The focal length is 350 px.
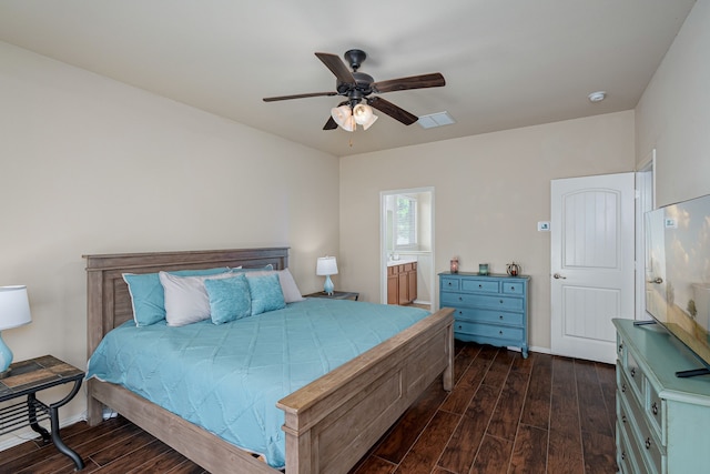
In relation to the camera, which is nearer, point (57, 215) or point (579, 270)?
point (57, 215)

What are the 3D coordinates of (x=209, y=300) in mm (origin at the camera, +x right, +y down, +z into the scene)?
(-1195, 518, 2832)

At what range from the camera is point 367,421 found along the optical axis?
193 cm

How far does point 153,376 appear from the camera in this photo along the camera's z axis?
2115 mm

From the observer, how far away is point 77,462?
2.09 m

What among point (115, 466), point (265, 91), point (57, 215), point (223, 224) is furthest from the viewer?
point (223, 224)

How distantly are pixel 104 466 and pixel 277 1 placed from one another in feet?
9.63

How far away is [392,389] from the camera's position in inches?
87.0

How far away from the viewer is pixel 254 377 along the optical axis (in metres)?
1.71

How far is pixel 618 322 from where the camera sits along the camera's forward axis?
202 centimetres

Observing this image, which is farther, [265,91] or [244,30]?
[265,91]

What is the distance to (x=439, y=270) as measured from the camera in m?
4.80

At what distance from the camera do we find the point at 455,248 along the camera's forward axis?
470 centimetres

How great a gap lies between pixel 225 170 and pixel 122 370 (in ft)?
7.18

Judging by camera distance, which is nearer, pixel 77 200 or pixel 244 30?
pixel 244 30

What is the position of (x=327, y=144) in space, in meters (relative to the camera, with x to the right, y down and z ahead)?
(-0.38, -1.30, 4.88)

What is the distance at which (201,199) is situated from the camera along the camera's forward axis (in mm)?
3559

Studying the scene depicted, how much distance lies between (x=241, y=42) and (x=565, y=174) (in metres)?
3.63

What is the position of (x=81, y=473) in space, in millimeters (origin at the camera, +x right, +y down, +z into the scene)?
(-1634, 1412, 2066)

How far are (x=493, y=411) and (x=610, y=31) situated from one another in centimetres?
278

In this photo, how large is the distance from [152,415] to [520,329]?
12.0ft

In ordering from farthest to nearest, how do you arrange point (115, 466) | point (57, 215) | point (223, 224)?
point (223, 224)
point (57, 215)
point (115, 466)

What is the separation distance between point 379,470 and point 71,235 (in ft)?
9.09
